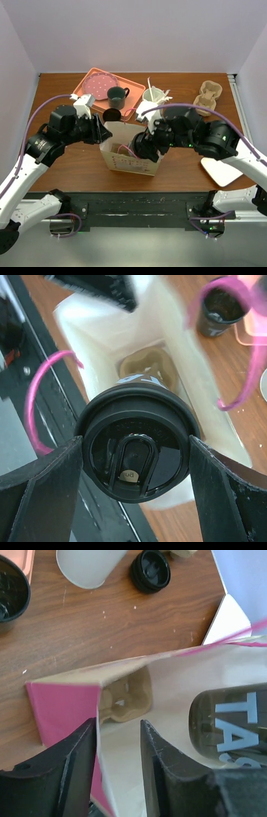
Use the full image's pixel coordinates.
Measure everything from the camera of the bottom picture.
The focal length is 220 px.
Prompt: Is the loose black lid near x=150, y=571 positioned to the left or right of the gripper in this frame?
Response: right

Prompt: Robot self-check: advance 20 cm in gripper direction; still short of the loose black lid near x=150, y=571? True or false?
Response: true

